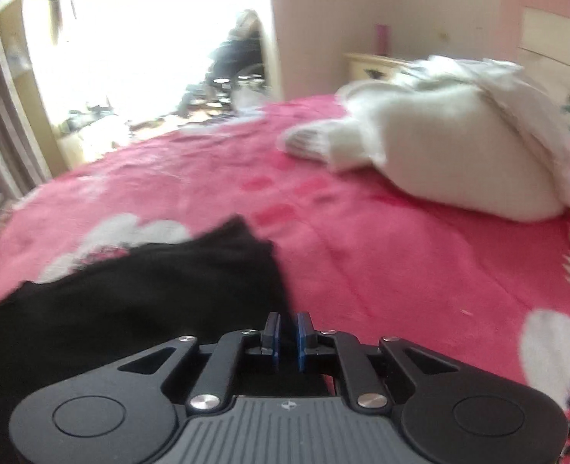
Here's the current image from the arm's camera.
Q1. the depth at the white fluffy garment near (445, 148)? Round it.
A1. 27 cm

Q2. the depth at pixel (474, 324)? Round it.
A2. 17 cm

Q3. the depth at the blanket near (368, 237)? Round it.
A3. 26 cm

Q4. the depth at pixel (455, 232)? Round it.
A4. 25 cm

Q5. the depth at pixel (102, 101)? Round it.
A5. 162 cm

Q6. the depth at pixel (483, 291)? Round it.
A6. 19 cm

